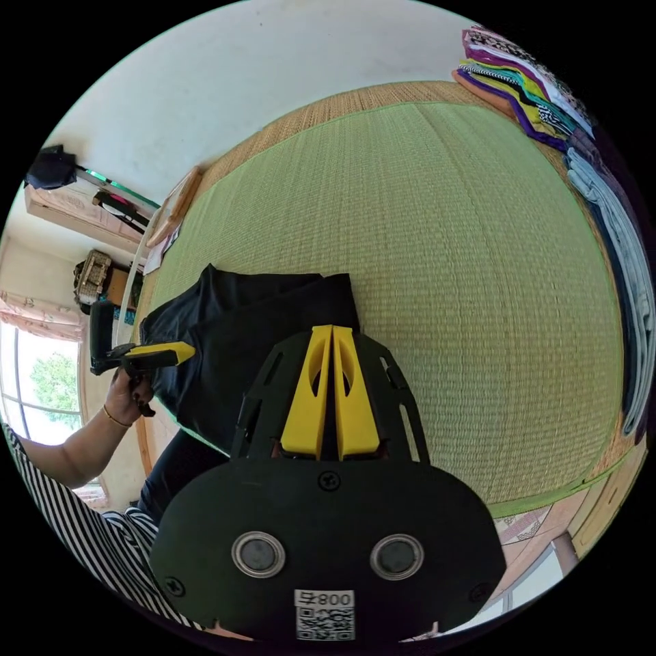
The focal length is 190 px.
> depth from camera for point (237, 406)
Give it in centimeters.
26.3 centimeters
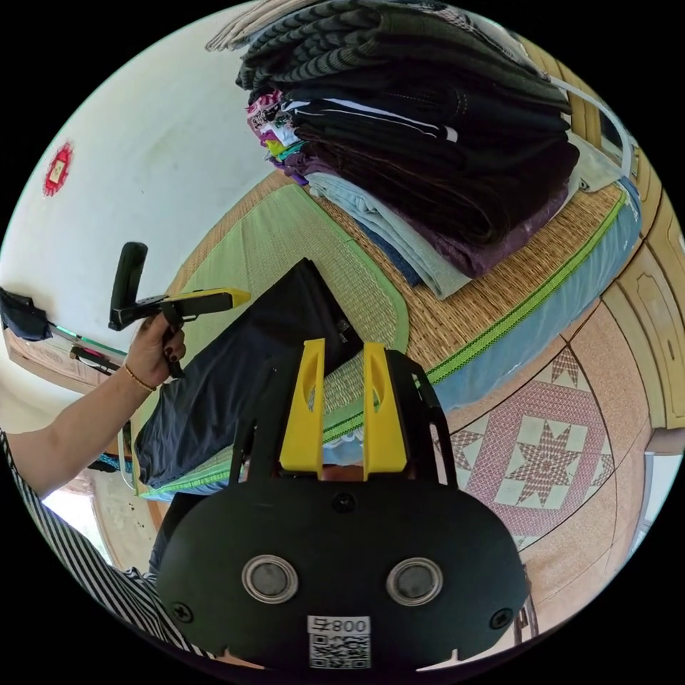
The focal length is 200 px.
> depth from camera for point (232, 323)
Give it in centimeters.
43.8 centimeters
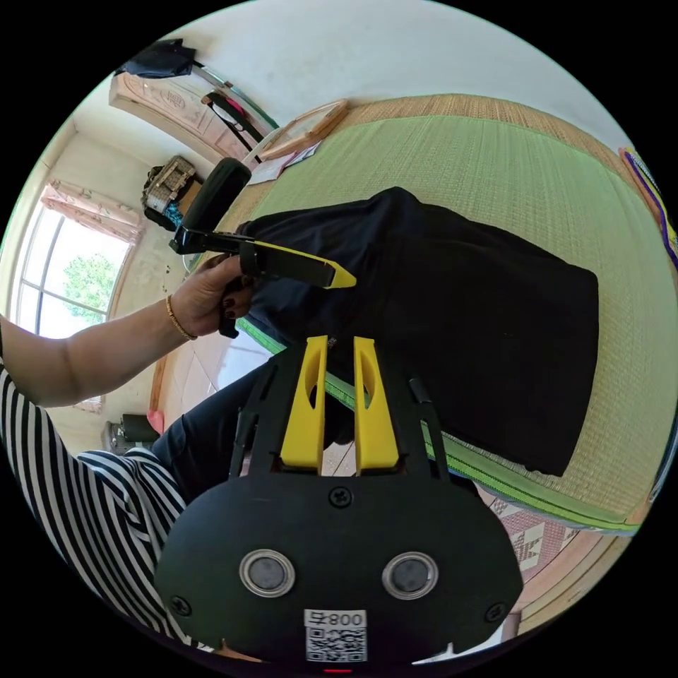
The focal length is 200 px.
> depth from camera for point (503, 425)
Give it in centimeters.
16.0 centimeters
